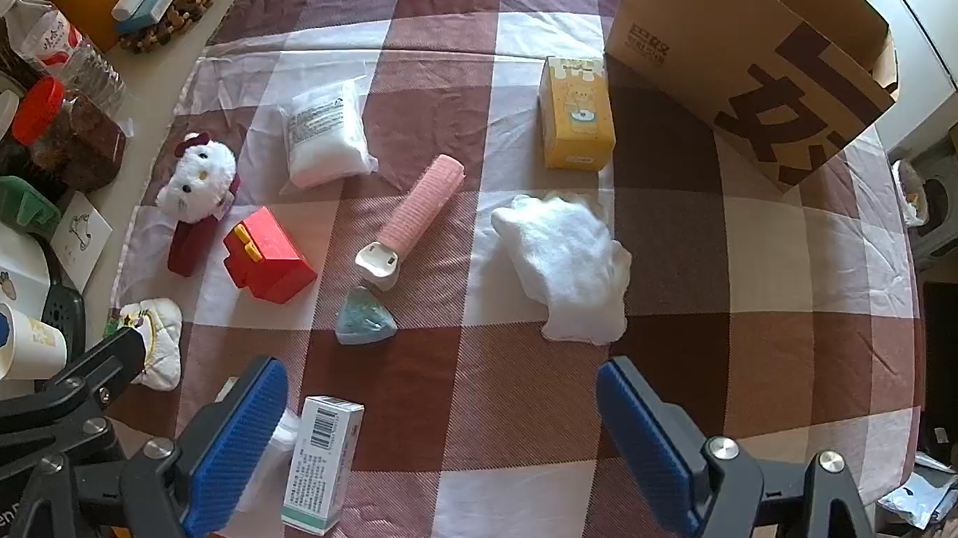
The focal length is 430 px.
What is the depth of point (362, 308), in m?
0.280
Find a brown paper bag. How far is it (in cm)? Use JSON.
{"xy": [747, 35], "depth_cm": 22.4}
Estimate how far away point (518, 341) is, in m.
0.289
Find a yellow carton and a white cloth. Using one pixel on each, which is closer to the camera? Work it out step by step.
Yellow carton: at (575, 112), depth ~ 29.4 cm
White cloth: at (569, 267), depth ~ 26.4 cm
Comparison: 26.4 < 29.4
Closer: white cloth
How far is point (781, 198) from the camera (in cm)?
30.7
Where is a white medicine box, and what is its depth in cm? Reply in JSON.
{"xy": [322, 462], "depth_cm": 23.5}
